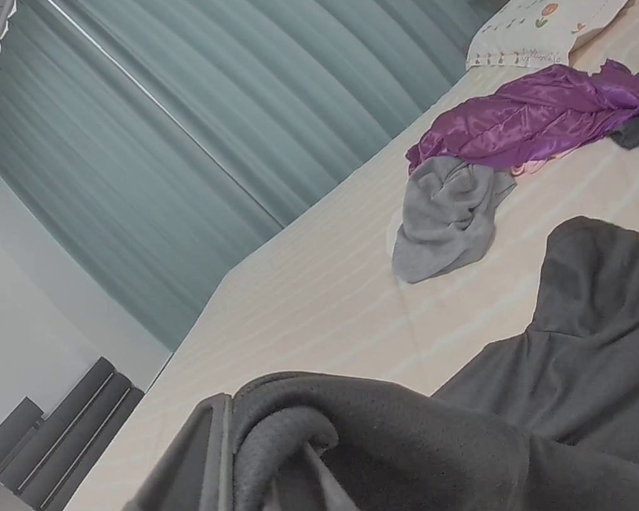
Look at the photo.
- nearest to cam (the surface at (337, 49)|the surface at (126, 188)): The surface at (337, 49)
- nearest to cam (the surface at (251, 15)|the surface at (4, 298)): The surface at (251, 15)
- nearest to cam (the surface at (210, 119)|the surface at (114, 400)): The surface at (210, 119)
